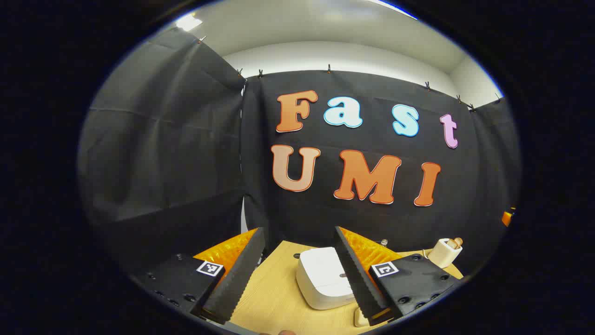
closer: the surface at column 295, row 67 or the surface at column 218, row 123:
surface at column 218, row 123
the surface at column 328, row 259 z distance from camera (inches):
17.4
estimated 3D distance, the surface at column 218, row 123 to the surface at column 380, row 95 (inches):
40.0
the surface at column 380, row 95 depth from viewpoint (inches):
28.2
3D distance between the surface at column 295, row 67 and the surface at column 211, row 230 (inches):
54.9
